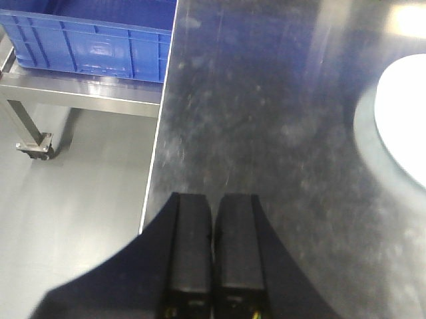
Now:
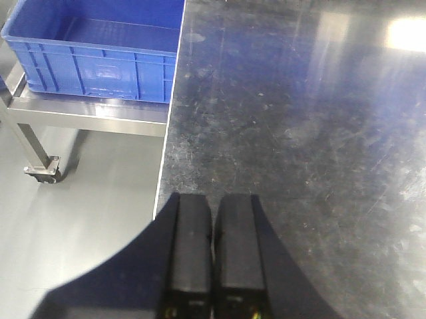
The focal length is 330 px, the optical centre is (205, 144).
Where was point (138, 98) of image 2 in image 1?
[132, 77]
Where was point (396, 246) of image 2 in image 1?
[390, 251]
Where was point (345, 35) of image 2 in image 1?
[349, 23]
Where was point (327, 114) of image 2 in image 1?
[326, 110]
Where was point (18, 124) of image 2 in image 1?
[9, 101]
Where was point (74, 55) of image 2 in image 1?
[64, 30]
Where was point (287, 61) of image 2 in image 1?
[287, 51]
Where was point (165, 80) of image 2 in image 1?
[160, 58]
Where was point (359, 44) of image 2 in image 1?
[363, 33]
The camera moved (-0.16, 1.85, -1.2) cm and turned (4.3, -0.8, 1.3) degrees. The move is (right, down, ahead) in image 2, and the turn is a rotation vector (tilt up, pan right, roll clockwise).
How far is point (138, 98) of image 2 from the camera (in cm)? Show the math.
Match in image 1: (132, 77)
Lens distortion: small
With the camera's turn undone = (132, 77) rotated by (-4.3, 0.8, -1.3) degrees = (136, 104)
Parallax in y = 104 − 98 = 6 px, too small to triangulate
Depth by eye ≈ 87.0 cm
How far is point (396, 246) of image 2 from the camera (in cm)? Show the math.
Match in image 1: (390, 251)
Lens distortion: small
With the camera's turn undone = (390, 251) rotated by (-4.3, 0.8, -1.3) degrees = (404, 276)
Parallax in y = 276 − 246 = 30 px
Pixels from centre = 276 − 144 = 132 px
Depth = (focal length × move down − pixels from centre × move ahead) ÷ parallax = (330 × 1.85 − 132 × (-1.2)) ÷ 30 = (610.5 − (-158.4)) ÷ 30 = 768.9 ÷ 30 = 25.6 cm
